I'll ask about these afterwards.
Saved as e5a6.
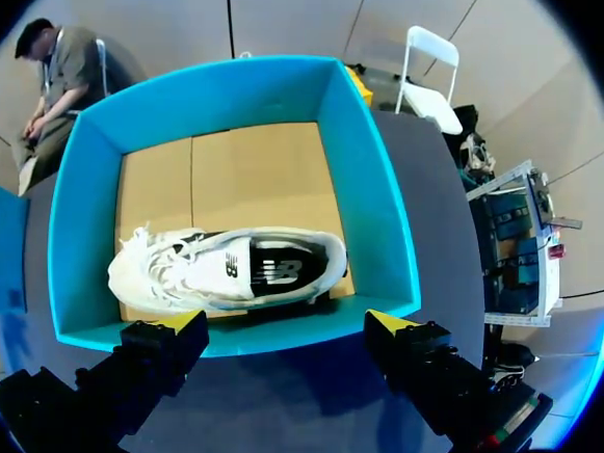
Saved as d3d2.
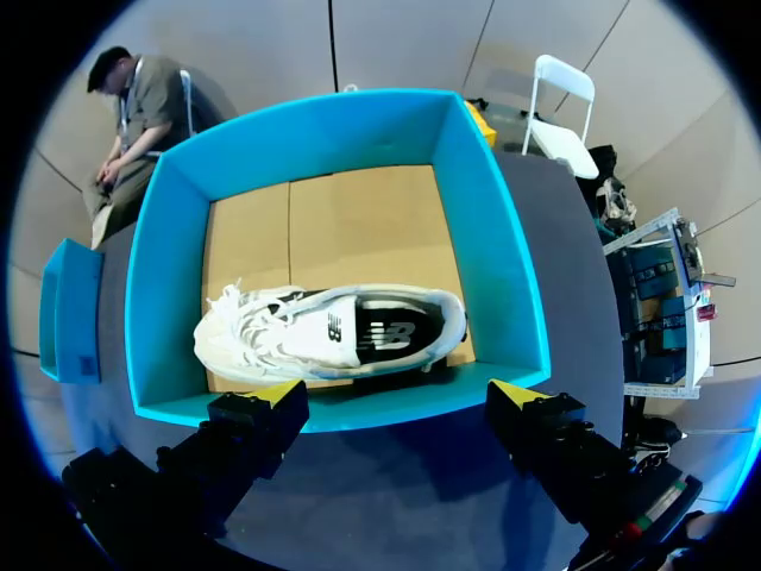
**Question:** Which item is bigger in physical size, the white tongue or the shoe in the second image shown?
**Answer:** The shoe.

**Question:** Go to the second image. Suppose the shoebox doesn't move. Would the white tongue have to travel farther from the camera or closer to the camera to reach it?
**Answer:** Farther.

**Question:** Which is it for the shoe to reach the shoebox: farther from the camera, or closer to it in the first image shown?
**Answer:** Farther.

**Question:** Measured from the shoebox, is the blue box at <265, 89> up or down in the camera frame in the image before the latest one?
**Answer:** Up.

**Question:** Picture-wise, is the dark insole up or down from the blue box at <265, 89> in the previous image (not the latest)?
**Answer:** Down.

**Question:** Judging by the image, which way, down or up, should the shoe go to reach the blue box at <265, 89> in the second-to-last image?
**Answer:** Up.

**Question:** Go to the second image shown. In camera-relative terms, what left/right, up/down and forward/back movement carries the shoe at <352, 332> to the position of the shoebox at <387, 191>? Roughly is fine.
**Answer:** Right: 2 cm, up: 17 cm and forward: 15 cm.

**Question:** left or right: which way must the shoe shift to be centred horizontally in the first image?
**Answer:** Right.

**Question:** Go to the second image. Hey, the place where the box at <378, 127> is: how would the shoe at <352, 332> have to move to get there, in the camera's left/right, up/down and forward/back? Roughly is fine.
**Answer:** Right: 1 cm, up: 23 cm and forward: 8 cm.

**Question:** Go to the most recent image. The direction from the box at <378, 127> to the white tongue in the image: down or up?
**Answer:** Down.

